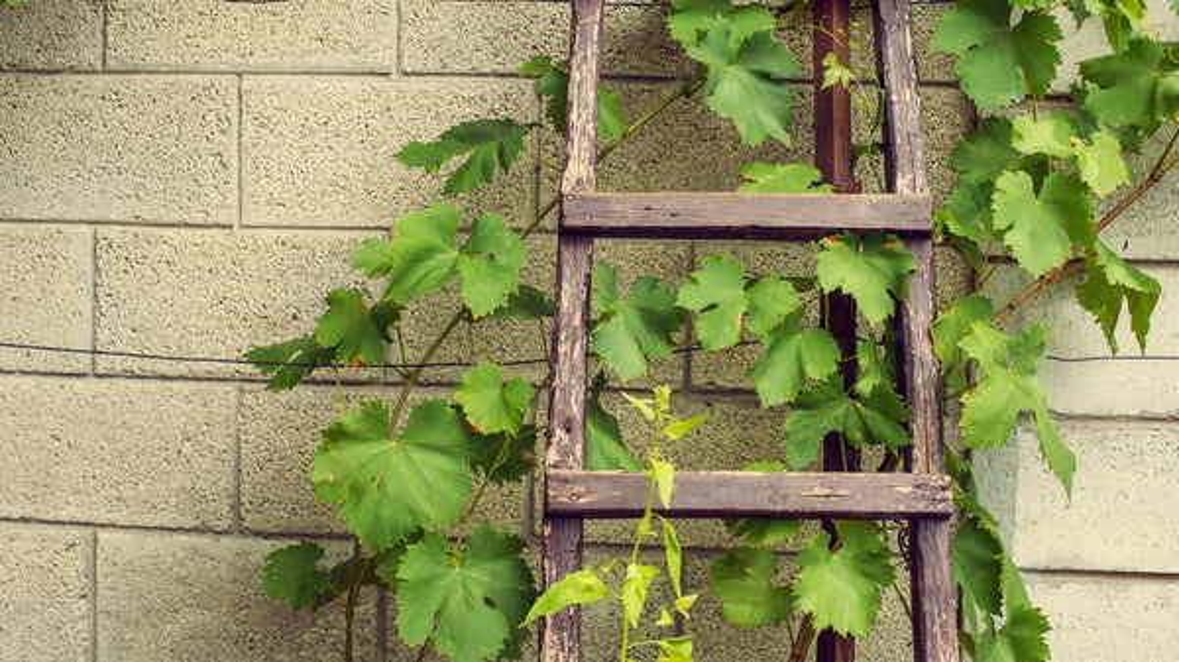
**Question:** camera to the cinder block @ (x=360, y=144) longer than camera to the weathered wood plank @ (x=755, y=494)?
**Answer:** yes

**Question:** Let me know the depth of the large green leaf @ (x=1010, y=393).
**Answer:** 1.54 metres

**Question:** I'd like the distance from the camera to point (x=407, y=492).
**Answer:** 1.55 metres

**Question:** Work out how far point (x=1176, y=525) is from the camera's viewpoint.
**Answer:** 1.81 metres

**Question:** How far is point (x=276, y=417) from me, looking through this camera?
**Answer:** 1.91 metres

**Question:** Does point (x=452, y=73) lie beyond 4 metres of the camera?
**Answer:** no

**Question:** What's the straight distance from the cinder block @ (x=360, y=144) over to the large green leaf @ (x=1010, y=393)?
**Answer:** 0.93 metres

